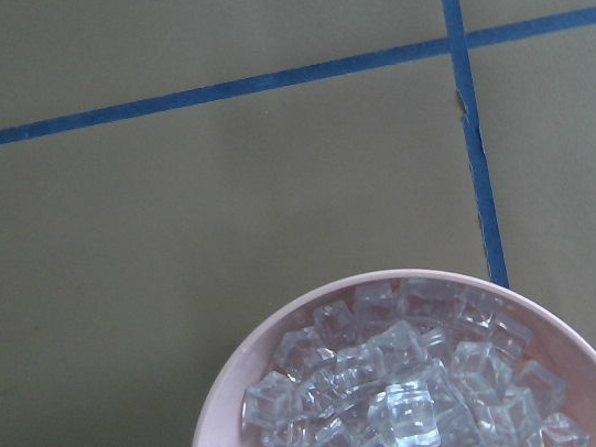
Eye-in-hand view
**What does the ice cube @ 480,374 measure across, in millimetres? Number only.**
31

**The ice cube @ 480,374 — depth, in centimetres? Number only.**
24.6

